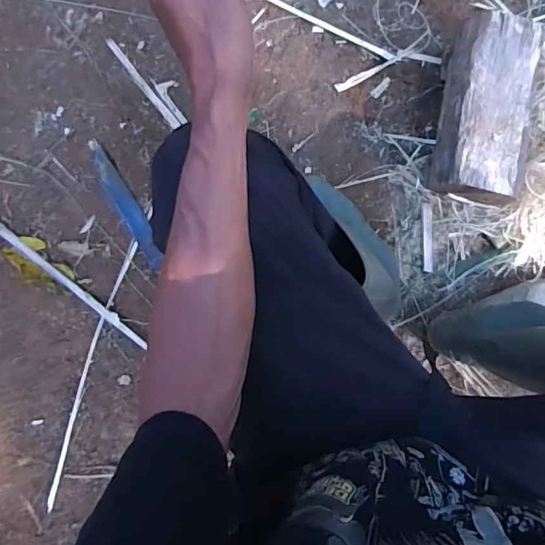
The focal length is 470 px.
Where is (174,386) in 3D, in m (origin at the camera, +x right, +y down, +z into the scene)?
(-0.064, 0.075, 0.335)

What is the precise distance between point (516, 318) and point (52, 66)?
2.888ft

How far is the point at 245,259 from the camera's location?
351 millimetres

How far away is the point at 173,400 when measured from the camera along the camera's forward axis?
337 millimetres

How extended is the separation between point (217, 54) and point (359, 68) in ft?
1.862

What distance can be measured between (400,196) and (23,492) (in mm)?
785

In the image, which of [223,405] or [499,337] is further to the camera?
[499,337]

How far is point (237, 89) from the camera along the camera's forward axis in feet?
1.027

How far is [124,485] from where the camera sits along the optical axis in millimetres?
307

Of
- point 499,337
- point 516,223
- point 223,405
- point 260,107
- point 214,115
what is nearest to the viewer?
point 214,115

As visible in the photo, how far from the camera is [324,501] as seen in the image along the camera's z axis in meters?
0.307

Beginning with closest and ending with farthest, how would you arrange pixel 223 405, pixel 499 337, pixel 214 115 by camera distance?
pixel 214 115, pixel 223 405, pixel 499 337

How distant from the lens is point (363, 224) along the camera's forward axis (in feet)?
2.336

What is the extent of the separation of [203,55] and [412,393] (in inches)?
12.88

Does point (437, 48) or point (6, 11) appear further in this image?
point (6, 11)

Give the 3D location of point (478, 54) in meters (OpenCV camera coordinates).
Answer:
(0.304, -0.322, 0.648)

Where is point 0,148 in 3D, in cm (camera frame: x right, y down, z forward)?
(-47.7, -22.5, 89.0)

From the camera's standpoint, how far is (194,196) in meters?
0.325

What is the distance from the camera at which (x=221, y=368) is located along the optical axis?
1.125 feet

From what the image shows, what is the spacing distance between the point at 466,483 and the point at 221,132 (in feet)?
1.098

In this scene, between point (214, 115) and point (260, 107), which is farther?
point (260, 107)

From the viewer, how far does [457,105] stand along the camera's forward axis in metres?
0.670

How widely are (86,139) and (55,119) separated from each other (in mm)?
63
